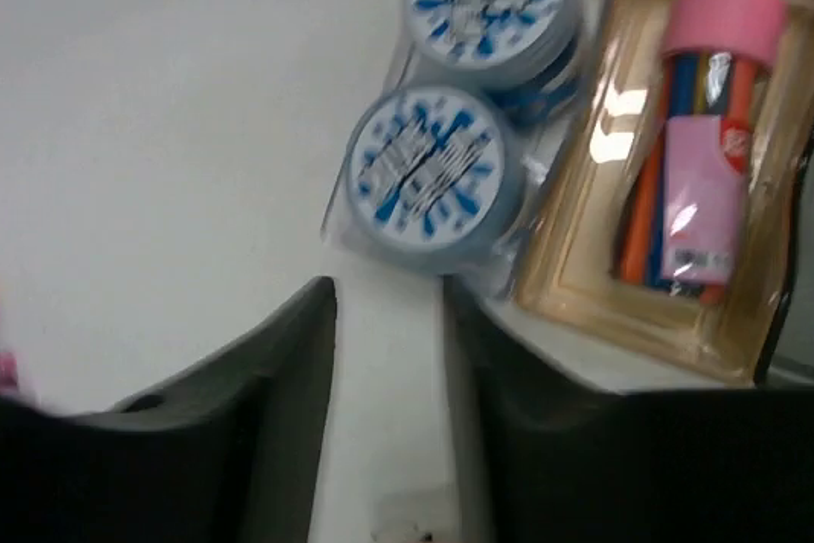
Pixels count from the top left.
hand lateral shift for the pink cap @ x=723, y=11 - Right: 12.1 cm.
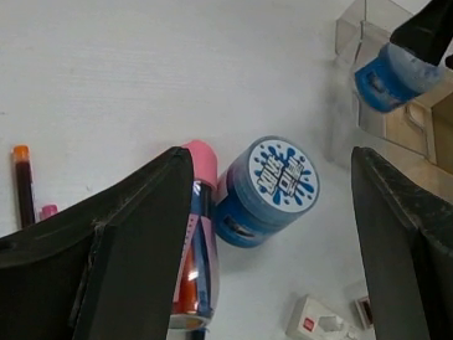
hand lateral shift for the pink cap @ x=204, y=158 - Left: 5.6 cm.
